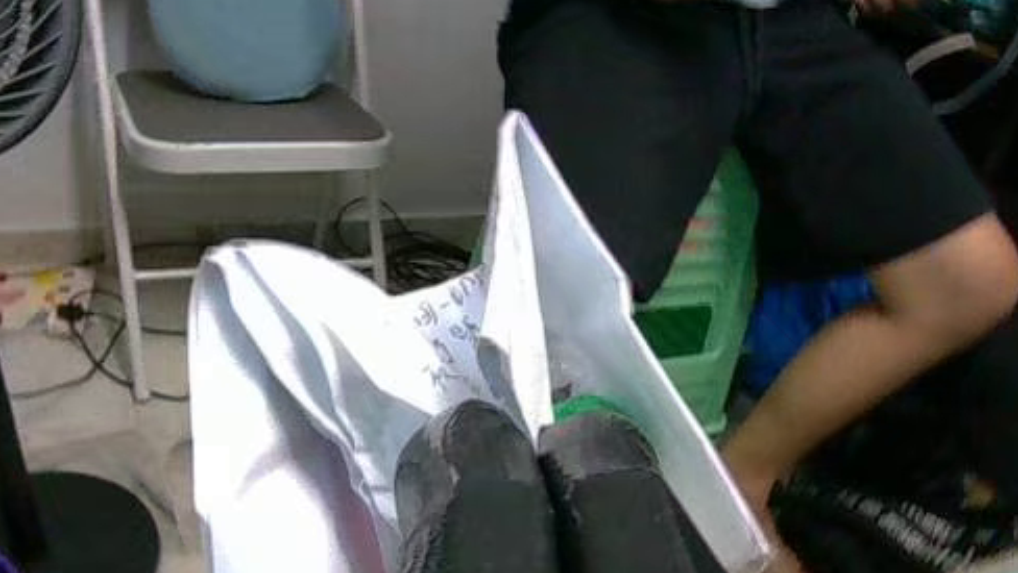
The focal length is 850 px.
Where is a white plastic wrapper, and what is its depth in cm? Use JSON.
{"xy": [318, 371], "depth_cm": 11.8}
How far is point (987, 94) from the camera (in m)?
1.016
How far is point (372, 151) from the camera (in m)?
1.195
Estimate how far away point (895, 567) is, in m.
1.027
